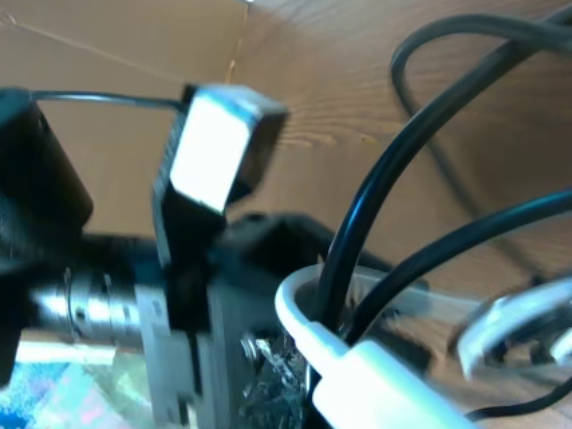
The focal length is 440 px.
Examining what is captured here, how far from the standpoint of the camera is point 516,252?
0.285m

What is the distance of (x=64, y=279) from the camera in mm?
202

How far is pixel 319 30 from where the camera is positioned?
0.630 metres

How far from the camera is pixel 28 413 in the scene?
0.886m

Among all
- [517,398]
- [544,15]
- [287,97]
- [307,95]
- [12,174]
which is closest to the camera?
[12,174]

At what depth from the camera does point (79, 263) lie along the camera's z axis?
20.3cm

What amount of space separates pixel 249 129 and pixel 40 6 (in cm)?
87.6

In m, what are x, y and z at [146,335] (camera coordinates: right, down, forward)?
(-0.050, 0.044, 0.157)

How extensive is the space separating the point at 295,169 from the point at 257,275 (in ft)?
1.454

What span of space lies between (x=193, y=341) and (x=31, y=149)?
102 millimetres

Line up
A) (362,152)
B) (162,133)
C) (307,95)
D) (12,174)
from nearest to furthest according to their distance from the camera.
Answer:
1. (12,174)
2. (362,152)
3. (307,95)
4. (162,133)

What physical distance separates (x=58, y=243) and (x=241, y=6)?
907 mm

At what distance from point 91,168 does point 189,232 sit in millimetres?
793

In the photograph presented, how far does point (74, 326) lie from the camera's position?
0.199 metres

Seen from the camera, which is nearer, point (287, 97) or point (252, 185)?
point (252, 185)

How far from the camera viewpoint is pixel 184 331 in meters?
0.154

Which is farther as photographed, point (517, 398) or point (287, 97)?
point (287, 97)

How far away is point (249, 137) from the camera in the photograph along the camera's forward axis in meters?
0.156

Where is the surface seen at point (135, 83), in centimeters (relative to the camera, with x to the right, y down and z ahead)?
(-30.6, -26.8, 90.5)

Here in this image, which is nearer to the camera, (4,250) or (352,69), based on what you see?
(4,250)

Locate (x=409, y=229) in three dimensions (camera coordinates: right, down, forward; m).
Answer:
(0.109, 0.014, 0.379)

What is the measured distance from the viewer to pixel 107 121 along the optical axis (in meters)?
0.887

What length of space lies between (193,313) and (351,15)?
1.655 ft
